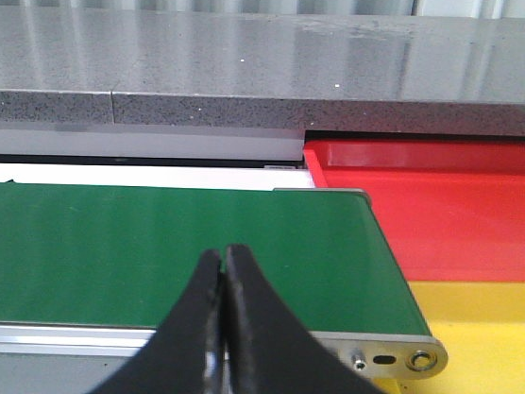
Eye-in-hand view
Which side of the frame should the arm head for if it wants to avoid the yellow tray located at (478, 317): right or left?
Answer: Left
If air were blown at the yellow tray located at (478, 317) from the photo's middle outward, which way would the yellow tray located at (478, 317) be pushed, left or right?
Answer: Right
